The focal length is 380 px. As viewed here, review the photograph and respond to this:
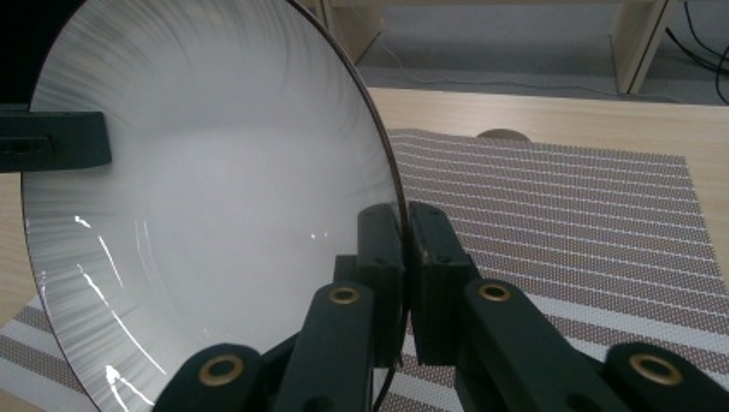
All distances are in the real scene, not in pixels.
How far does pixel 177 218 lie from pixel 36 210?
0.205ft

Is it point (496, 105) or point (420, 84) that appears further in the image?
point (420, 84)

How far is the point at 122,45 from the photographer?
0.483 ft

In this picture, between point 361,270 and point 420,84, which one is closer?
point 361,270

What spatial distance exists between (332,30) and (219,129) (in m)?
1.618

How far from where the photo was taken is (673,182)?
10.81 inches

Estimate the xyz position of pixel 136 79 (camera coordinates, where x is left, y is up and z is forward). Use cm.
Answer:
(9.6, 5.3, 15.6)

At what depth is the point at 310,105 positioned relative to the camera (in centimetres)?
12.3

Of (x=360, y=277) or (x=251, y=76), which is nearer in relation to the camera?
(x=360, y=277)

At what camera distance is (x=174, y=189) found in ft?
0.560

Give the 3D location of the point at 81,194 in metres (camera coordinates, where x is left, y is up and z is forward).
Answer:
(0.131, 0.005, 0.172)

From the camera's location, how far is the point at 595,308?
0.219 meters

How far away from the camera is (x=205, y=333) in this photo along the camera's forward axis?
6.60 inches

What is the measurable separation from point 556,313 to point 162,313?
0.213 m

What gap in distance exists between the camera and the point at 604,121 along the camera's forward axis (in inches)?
13.21

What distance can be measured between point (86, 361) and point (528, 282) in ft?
0.783

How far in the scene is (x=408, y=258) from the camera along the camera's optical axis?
93 millimetres
